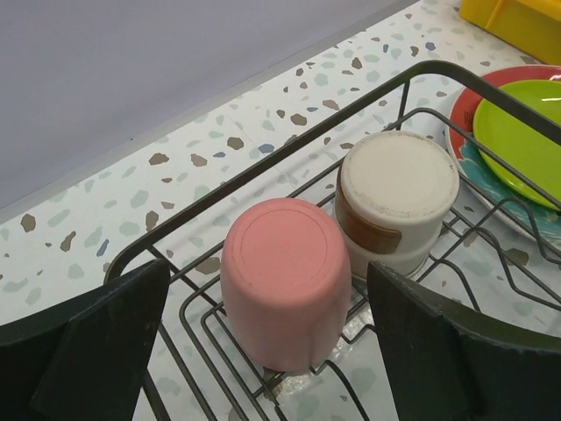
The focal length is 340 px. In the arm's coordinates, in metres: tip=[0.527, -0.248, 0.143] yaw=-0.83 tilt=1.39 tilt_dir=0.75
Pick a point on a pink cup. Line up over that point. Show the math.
Pink cup: at (285, 267)
Going straight down, the gripper lands at: (267, 269)
Offset right in the picture ≈ 0.008 m
Offset up in the picture ≈ -0.002 m
Picture right, in the arm's axes = (cos(yaw), sin(yaw)) = (cos(-0.83), sin(-0.83)) = (0.675, -0.738)
Picture up, in the arm's axes = (-sin(yaw), cos(yaw)) = (0.738, 0.675)
Move = offset right × picture right + offset up × picture up = 0.008 × (0.675, -0.738) + (-0.002) × (0.738, 0.675) = (0.004, -0.007) m
Target = tip + move = (0.527, -0.248) + (0.004, -0.007) = (0.531, -0.255) m
Distance to move = √(0.004² + (-0.007)²) = 0.008 m
Lined up before moving (within 0.02 m)? 0.008 < 0.02, so yes
